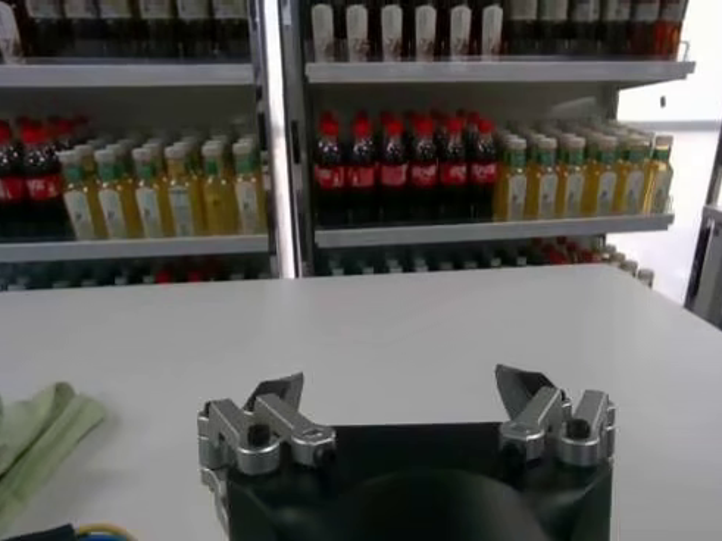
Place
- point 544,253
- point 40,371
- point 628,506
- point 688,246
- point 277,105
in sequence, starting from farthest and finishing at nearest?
point 688,246 → point 544,253 → point 277,105 → point 40,371 → point 628,506

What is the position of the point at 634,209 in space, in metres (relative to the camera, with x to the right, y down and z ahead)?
(0.682, -0.152, 1.156)

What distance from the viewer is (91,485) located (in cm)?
32.2

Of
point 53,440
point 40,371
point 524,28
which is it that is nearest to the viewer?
point 53,440

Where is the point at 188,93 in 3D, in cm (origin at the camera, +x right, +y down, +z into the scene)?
(-46.4, -47.9, 133.1)

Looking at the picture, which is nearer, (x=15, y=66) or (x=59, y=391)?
(x=59, y=391)

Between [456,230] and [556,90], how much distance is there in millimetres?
631

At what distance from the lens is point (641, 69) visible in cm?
106.3

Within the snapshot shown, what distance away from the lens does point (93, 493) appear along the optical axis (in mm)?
315

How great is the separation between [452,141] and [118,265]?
3.170ft

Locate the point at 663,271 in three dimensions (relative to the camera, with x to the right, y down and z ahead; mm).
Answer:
(1151, 3, 1752)

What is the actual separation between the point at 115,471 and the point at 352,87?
119.2cm

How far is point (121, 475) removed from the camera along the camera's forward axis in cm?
32.9

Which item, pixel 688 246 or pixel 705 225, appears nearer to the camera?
pixel 705 225

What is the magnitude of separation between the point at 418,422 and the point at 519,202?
0.891 m

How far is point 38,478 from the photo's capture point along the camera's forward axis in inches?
12.79

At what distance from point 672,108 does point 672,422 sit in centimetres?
158.2

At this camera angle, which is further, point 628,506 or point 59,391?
point 59,391

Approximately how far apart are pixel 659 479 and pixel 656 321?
257mm

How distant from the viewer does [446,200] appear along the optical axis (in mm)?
1144

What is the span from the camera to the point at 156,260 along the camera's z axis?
1333 millimetres

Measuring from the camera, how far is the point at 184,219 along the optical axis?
1.118m

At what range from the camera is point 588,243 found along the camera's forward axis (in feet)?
4.441
